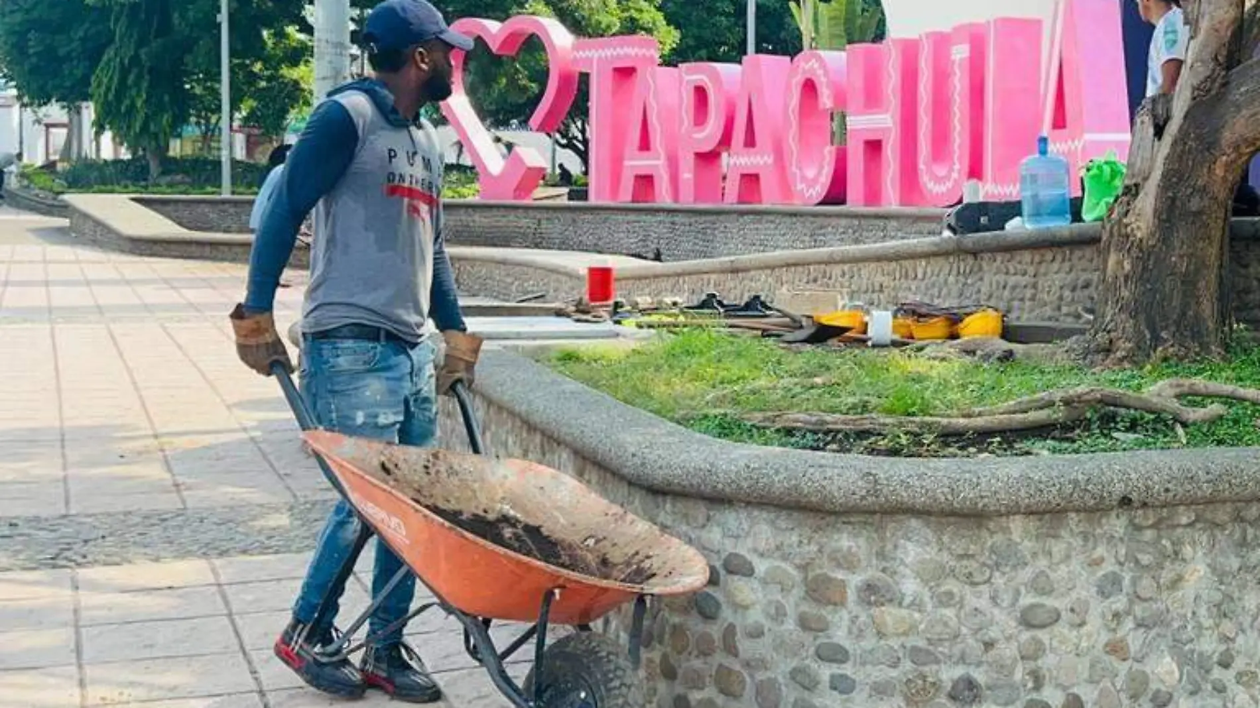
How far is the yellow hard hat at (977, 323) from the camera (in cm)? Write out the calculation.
Endpoints: (957, 325), (1003, 324)
Physical span: about 26.7 cm
Span in the image = sqrt((1003 - 957)^2 + (325 - 324)^2) = 46 px
Focal length: about 1590 px
Distance = focal length * physical span / span in the image = 1590 * 26.7 / 46 = 922.9 cm
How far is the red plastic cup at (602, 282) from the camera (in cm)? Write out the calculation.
Endpoints: (600, 265), (600, 305)
Physical span: about 25.6 cm
Span in the image = 305 - 265 = 40 px
Distance = focal length * physical span / span in the image = 1590 * 25.6 / 40 = 1017.6 cm
